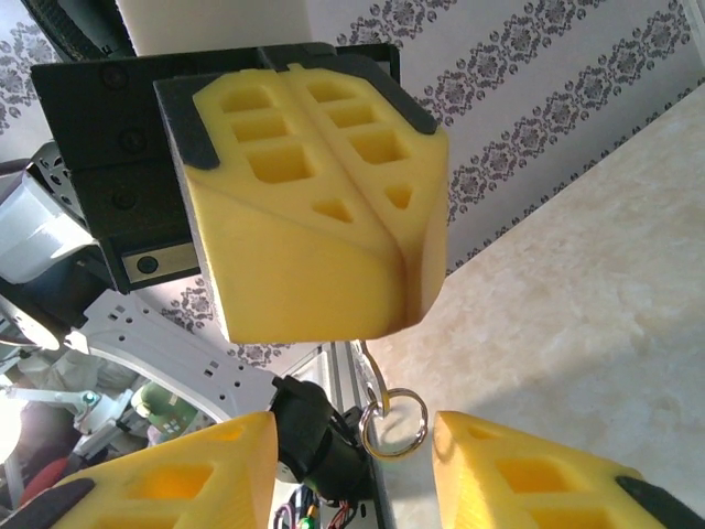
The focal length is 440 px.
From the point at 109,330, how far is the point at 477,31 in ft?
2.025

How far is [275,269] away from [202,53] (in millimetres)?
71

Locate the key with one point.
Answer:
(373, 384)

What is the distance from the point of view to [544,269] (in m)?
0.547

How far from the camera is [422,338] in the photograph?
2.004ft

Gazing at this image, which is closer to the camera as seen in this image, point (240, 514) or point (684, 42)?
point (240, 514)

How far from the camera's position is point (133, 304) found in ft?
1.380

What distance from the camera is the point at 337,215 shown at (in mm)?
69

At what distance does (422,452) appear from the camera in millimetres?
461

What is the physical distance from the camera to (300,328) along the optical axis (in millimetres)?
74

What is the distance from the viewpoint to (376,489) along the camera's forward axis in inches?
18.14

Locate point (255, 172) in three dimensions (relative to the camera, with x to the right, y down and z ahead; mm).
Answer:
(-17, -17, 75)

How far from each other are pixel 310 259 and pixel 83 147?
76 millimetres

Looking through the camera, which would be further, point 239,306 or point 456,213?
point 456,213

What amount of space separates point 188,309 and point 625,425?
63.6 cm

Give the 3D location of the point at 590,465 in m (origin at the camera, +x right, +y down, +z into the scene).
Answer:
(0.037, 0.031, 0.067)

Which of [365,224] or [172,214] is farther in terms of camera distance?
[172,214]

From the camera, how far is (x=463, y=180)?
70.9 centimetres
